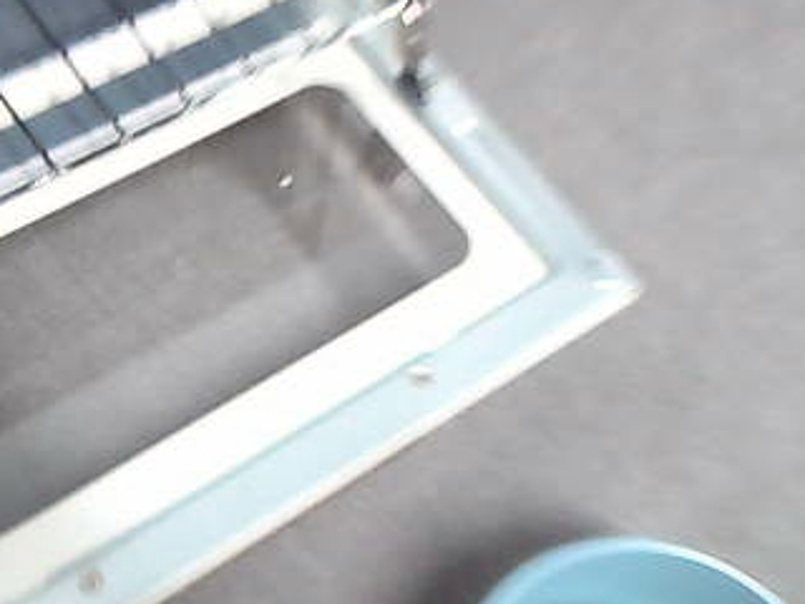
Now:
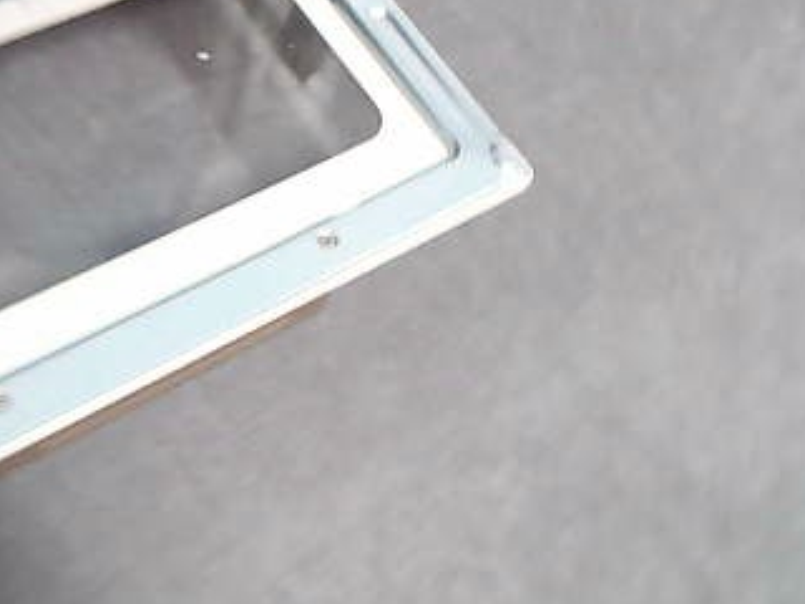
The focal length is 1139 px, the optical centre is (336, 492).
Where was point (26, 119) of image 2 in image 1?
[113, 265]
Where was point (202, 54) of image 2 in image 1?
[284, 178]
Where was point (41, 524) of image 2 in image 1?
out of view
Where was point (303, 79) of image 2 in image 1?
[390, 197]
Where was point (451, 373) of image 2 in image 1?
[559, 496]
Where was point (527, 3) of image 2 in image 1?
[620, 90]
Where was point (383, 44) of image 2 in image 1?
[470, 159]
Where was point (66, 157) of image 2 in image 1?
[154, 300]
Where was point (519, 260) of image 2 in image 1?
[626, 367]
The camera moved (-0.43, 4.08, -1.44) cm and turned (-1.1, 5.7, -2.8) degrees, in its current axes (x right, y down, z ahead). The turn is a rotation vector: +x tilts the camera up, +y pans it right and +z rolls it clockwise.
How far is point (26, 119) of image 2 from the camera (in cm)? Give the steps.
Same point in image 1: (113, 265)
Lens distortion: small
Without the rotation = (113, 265) rotated by (1.1, -5.7, 2.8) degrees = (4, 223)
Disparity in y = 223 - 119 = 104 px
Pixels from centre = 223 - 492 = -269 px
Depth = (focal length × move down - pixels from centre × move ahead) / disparity = (1139 × 4.08 - (-269) × (-1.44)) / 104 = (4647.12 - 387.36) / 104 = 4259.76 / 104 = 41.0 cm
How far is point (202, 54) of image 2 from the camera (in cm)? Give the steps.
Same point in image 1: (284, 178)
Lens distortion: small
Without the rotation = (284, 178) rotated by (1.1, -5.7, 2.8) degrees = (185, 146)
Disparity in y = 146 - 54 = 92 px
Pixels from centre = 146 - 492 = -346 px
Depth = (focal length × move down - pixels from centre × move ahead) / disparity = (1139 × 4.08 - (-346) × (-1.44)) / 92 = (4647.12 - 498.24) / 92 = 4148.88 / 92 = 45.1 cm
